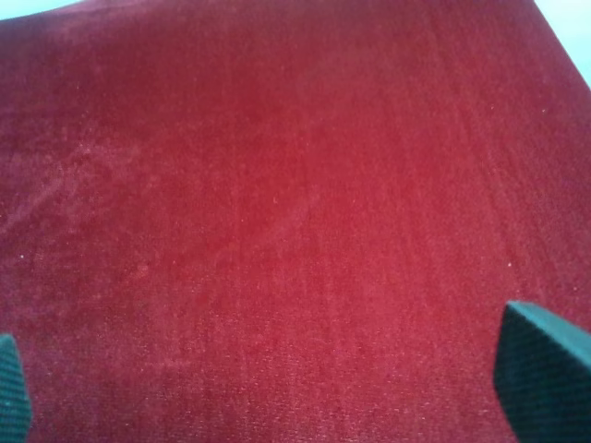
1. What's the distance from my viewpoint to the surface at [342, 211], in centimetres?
42.9 centimetres
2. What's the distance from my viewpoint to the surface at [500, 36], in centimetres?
52.0 centimetres
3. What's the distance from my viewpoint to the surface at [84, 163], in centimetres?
47.2 centimetres
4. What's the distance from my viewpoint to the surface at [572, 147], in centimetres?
44.7 centimetres
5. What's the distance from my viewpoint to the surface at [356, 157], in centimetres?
45.6 centimetres
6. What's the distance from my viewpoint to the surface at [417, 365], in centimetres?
36.1 centimetres
